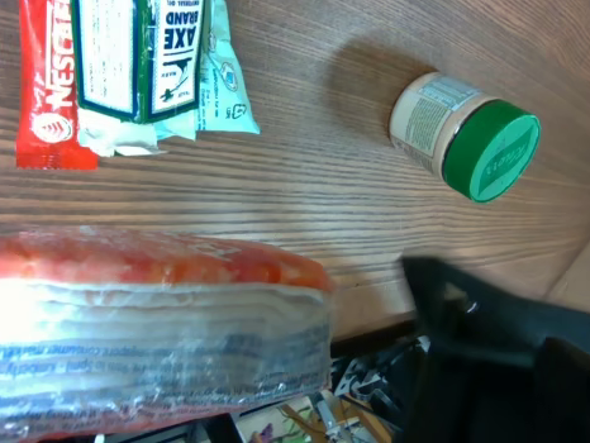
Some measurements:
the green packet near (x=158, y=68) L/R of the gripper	left
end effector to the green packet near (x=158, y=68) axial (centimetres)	7
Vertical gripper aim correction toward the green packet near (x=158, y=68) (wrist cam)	up
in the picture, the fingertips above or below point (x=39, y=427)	above
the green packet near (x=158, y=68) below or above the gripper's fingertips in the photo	above
